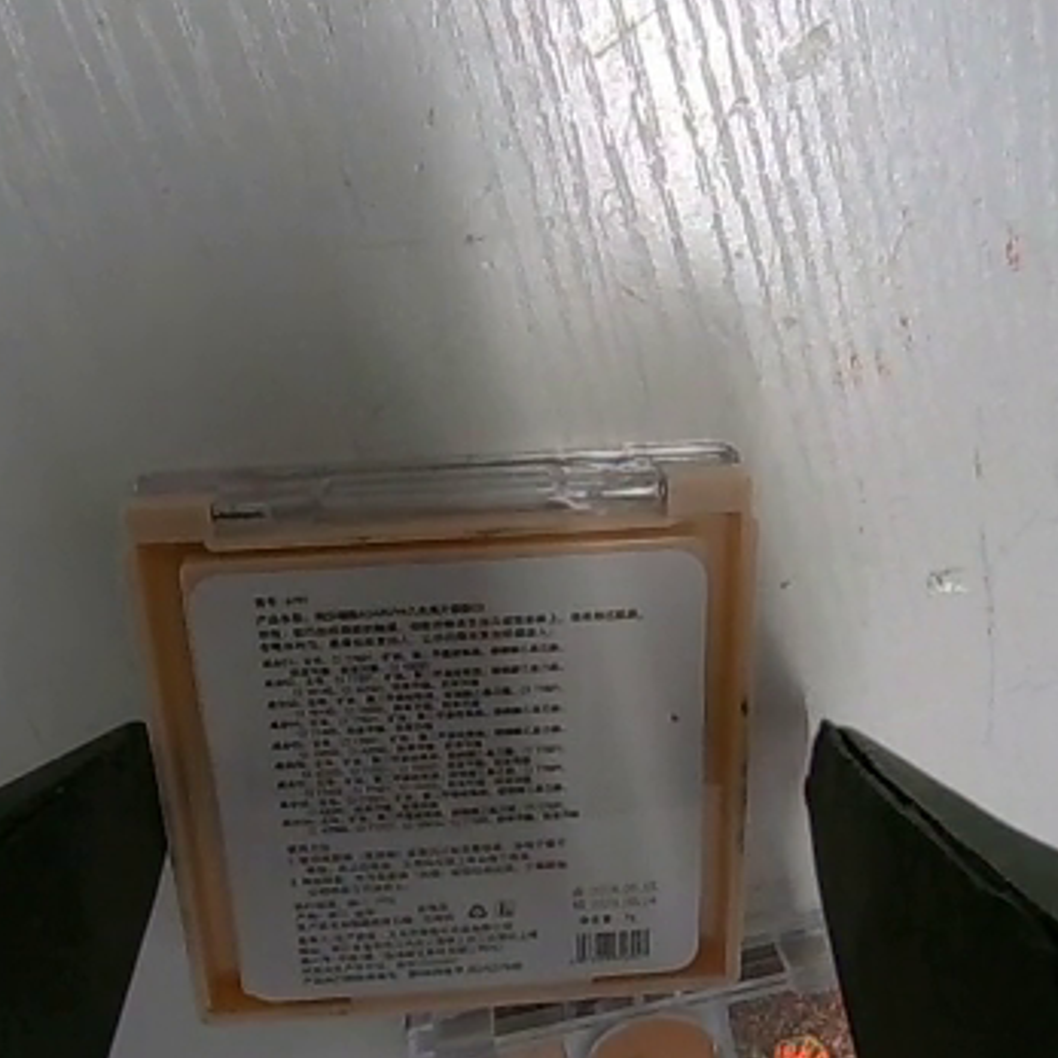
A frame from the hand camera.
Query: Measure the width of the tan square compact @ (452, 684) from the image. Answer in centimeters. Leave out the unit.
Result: 6.9
